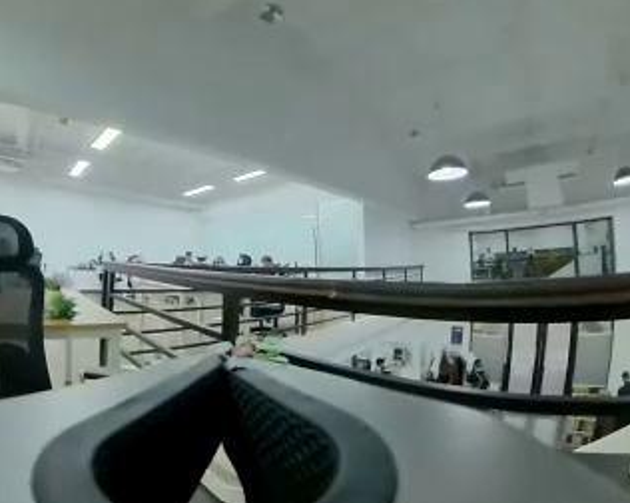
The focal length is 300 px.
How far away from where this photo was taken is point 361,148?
16.299ft

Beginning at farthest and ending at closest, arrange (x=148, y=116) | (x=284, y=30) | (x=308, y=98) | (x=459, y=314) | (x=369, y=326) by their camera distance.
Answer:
1. (x=369, y=326)
2. (x=308, y=98)
3. (x=284, y=30)
4. (x=148, y=116)
5. (x=459, y=314)

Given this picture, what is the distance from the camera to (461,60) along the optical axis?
11.532 feet

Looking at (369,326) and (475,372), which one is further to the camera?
(475,372)

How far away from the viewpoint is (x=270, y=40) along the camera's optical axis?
118.58 inches

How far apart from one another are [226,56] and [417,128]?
373.8cm

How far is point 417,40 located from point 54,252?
7.444 m

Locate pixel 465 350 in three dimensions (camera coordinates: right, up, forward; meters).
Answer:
(3.875, -2.513, 7.713)

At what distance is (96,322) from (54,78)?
189.2 centimetres

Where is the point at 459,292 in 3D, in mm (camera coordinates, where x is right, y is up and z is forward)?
(295, -86, 627)

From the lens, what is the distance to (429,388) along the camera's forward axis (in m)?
0.668

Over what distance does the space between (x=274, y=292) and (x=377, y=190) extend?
16.108 feet

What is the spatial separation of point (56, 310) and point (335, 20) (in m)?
3.642

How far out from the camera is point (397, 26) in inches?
116.63

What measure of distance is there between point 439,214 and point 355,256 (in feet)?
8.785

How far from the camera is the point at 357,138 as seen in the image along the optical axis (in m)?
4.854

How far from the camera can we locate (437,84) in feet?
13.215

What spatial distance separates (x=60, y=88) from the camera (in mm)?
1483

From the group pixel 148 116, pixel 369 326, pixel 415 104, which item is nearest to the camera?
pixel 148 116

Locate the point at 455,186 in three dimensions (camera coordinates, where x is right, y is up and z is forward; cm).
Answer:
(319.4, 135.8, 673.9)

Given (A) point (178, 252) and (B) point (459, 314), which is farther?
(A) point (178, 252)

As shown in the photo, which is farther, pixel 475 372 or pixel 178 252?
pixel 475 372

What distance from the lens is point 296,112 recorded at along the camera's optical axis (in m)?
3.610
